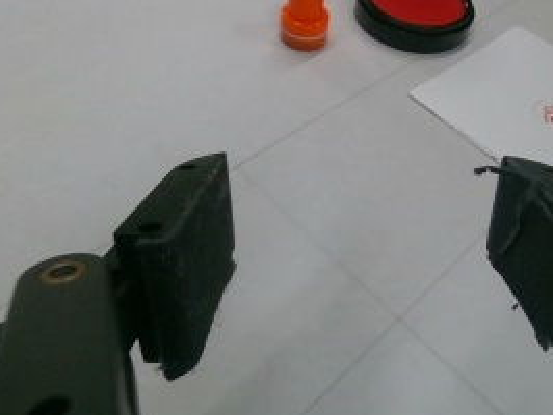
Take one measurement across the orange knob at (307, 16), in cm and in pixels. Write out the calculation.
Real span ≈ 2.3 cm
Edge pixels: (281, 16), (327, 16)
Span in pixels = 327 - 281 = 46 px
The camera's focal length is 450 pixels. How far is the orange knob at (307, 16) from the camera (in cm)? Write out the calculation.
Distance = focal length × real span / span in pixels = 450 × 2.3 / 46 = 22.5 cm
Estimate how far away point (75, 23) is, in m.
0.229
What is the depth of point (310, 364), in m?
0.146
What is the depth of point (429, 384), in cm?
14.6
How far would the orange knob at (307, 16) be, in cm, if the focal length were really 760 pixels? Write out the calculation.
Distance = focal length × real span / span in pixels = 760 × 2.3 / 46 = 38.0 cm
